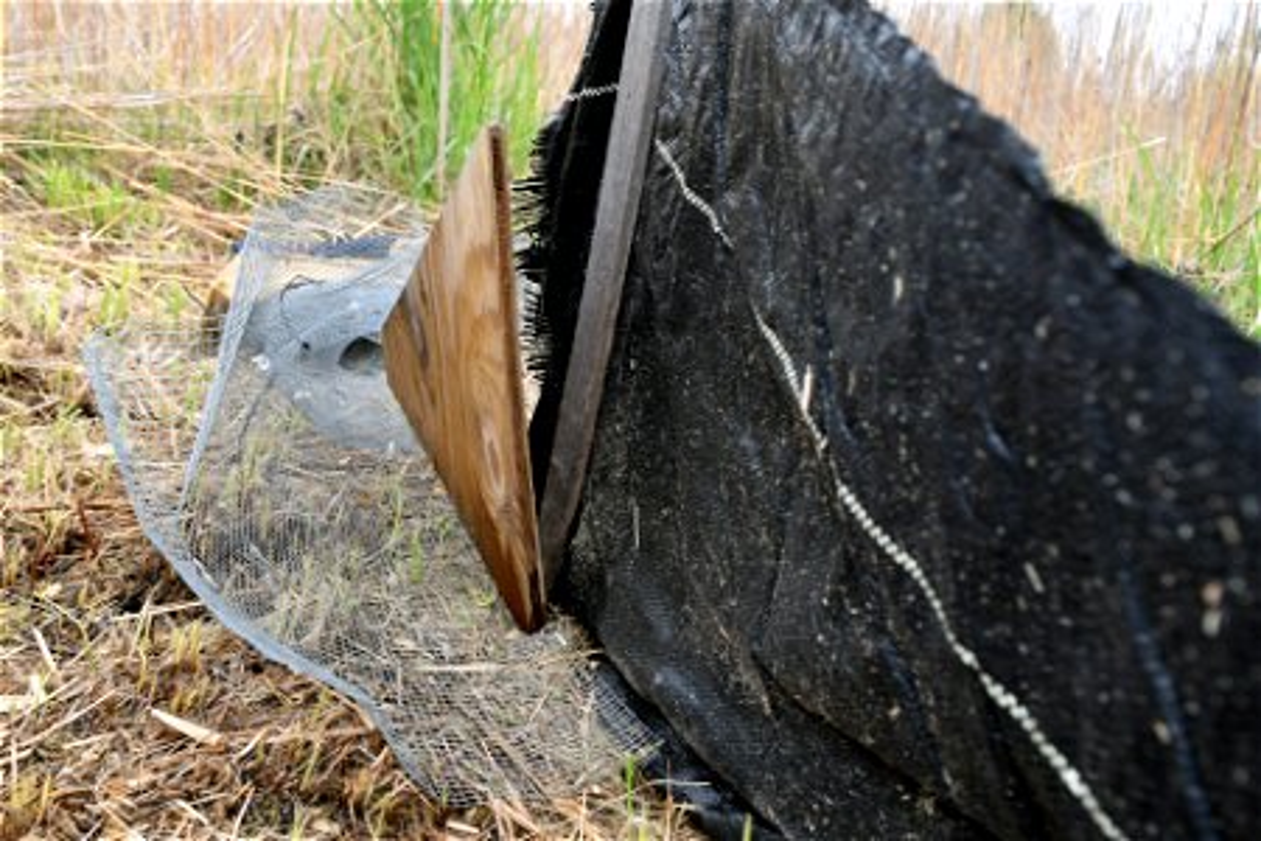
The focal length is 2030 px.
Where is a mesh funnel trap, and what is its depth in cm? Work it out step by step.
Location: (346, 511)
Endpoints: (222, 320), (531, 797)
Size in the image = √((531 - 222)² + (797 - 320)²) = 568 px
Real size ≈ 46.0 cm
Depth = focal length × real size / size in the image = 2030 × 46.0 / 568 = 164.4 cm
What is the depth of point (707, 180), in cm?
135.8
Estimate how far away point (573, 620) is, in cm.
158.9
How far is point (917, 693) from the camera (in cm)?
114.9
